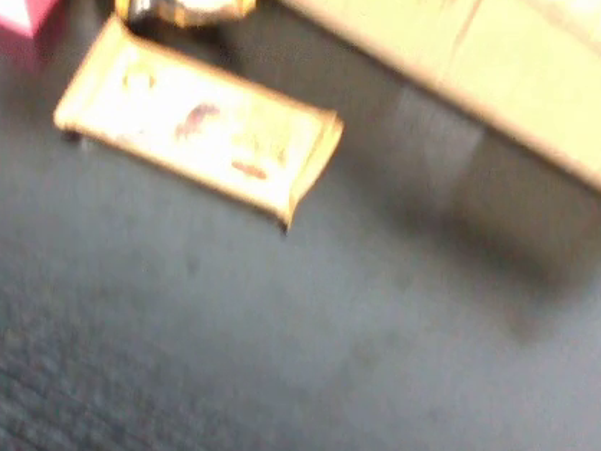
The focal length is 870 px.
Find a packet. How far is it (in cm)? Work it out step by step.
Position in the image: (227, 134)
Edges: (80, 69), (317, 175)
Apparent size = √((317 − 80)² + (175 − 69)²) = 260 px
True size ≈ 14.0 cm
Depth = focal length × true size ÷ apparent size = 870 × 14.0 ÷ 260 = 46.8 cm
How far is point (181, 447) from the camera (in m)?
0.412
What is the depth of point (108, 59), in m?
0.473
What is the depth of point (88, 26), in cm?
49.1
